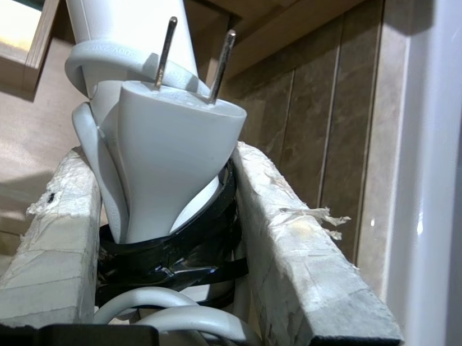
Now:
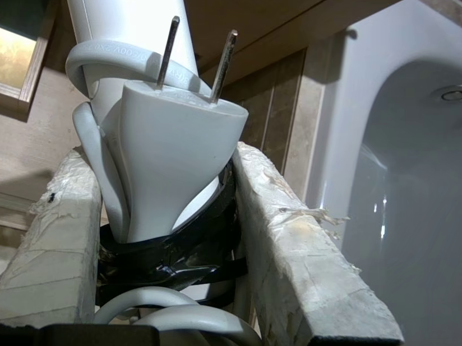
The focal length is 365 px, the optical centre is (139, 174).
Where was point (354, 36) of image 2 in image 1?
out of view
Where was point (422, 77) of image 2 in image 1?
out of view
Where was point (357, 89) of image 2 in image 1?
[454, 40]
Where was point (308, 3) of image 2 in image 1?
out of view
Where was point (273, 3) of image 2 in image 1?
out of view
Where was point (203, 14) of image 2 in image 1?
out of view
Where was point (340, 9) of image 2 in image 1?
out of view
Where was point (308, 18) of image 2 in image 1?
out of view
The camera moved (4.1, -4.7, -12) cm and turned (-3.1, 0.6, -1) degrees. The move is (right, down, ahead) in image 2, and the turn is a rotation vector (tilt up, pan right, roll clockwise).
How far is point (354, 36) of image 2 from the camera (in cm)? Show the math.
Same point in image 1: out of view, so can't triangulate
Depth by eye ~ 53.4 cm
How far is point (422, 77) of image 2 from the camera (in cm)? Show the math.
Same point in image 1: out of view, so can't triangulate
Depth by eye ~ 62.9 cm
